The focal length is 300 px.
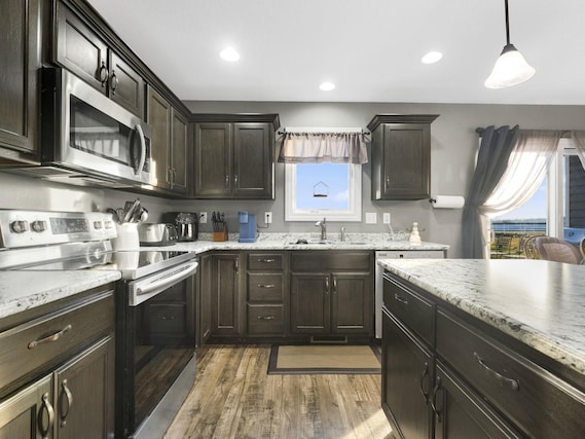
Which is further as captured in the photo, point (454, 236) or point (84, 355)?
point (454, 236)

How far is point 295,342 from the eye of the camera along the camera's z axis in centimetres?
281

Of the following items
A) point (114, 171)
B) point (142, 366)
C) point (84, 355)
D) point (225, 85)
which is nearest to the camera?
point (84, 355)

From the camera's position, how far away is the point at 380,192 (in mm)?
3134

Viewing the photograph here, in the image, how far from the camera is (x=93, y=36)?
1.64 meters

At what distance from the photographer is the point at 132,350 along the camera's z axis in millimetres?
1306

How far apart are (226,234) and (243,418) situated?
6.18ft

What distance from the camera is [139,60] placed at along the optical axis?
208 cm

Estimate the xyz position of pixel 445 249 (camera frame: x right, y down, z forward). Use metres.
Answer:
(1.46, 0.28, 2.83)

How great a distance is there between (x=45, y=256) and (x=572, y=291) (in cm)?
225

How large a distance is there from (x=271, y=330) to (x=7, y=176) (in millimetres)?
2156

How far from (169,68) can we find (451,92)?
2874 mm

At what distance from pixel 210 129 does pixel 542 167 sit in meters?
3.74

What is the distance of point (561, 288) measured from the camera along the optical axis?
3.13 feet

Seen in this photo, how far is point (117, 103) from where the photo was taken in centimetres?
187

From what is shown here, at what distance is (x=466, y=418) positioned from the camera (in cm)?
84

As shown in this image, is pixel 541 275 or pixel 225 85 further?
pixel 225 85

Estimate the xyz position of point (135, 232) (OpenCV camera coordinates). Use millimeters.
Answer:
(-1077, 92, 2079)

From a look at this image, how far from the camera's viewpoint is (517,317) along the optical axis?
0.66 metres

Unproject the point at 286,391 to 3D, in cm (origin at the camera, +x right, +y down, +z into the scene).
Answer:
(-4, 117, 204)

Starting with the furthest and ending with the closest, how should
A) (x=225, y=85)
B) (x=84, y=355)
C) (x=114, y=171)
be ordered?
(x=225, y=85) → (x=114, y=171) → (x=84, y=355)

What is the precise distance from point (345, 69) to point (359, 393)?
2.64 meters

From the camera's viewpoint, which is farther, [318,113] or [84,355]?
[318,113]
